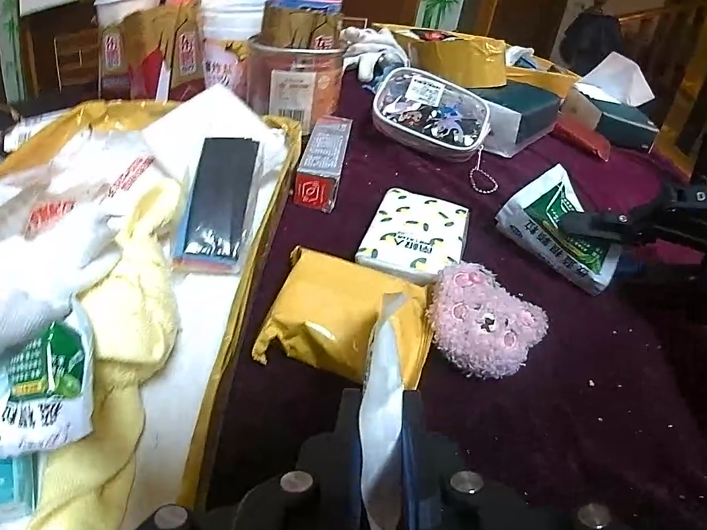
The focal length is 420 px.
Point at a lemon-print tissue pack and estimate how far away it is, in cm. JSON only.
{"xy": [416, 236], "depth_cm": 22.0}
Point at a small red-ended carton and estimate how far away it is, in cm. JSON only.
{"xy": [325, 162], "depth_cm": 25.3}
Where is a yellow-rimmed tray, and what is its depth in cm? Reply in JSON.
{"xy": [236, 314], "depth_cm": 14.8}
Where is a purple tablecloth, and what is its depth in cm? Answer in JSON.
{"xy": [587, 444], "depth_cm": 17.0}
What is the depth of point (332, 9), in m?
0.26
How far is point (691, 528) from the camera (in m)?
0.14
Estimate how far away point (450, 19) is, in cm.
116.3
